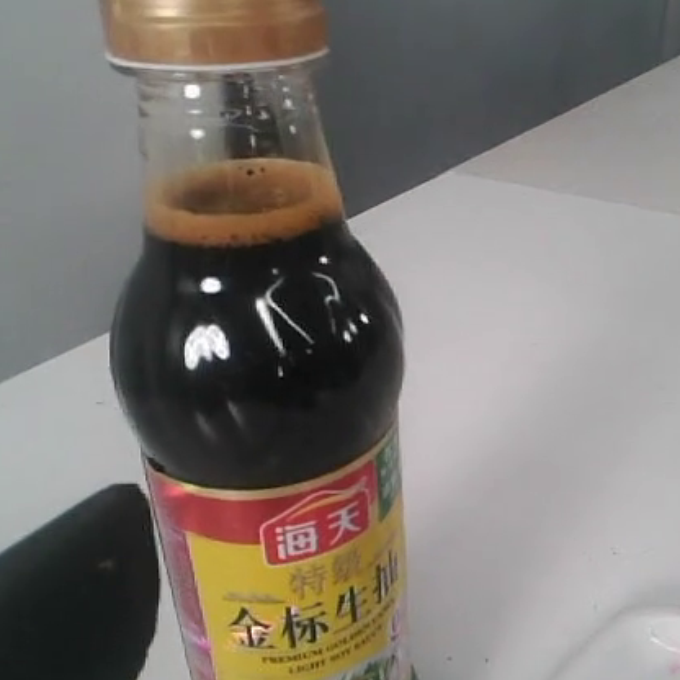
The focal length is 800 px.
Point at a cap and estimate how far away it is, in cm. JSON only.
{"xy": [210, 17], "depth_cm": 13.7}
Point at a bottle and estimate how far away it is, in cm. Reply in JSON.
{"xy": [262, 461], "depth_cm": 17.1}
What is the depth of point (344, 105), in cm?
109.5
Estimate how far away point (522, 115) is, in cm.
147.5
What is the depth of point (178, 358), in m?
0.163
